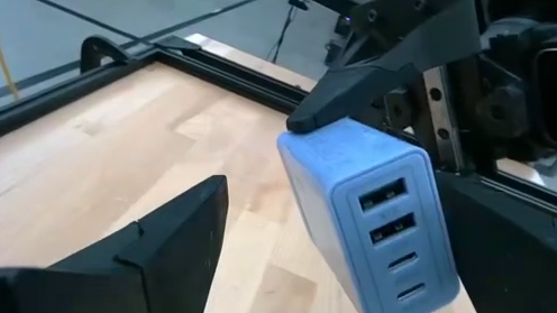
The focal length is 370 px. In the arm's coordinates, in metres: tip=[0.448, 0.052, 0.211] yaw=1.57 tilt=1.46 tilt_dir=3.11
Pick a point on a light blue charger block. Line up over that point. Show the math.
Light blue charger block: pixel (374, 214)
Spot straight below the gripper: (326, 185)
Gap right in the picture ≈ 0.006 m
Gap up in the picture ≈ -0.023 m
Picture right, in the arm's axes = (cos(yaw), sin(yaw)) = (cos(1.57), sin(1.57)) = (0.001, 1.000)
Picture up, in the arm's axes = (-sin(yaw), cos(yaw)) = (-1.000, 0.001)
Move = gap right · picture right + gap up · picture up = 0.006 · (0.001, 1.000) + (-0.023) · (-1.000, 0.001) = (0.023, 0.006) m
New position = tip + move = (0.448, 0.052) + (0.023, 0.006) = (0.471, 0.058) m
Distance to move = √(0.023² + 0.006²) = 0.024 m
Lined up already (within 0.02 m)? 0.024 ≥ 0.02, so no
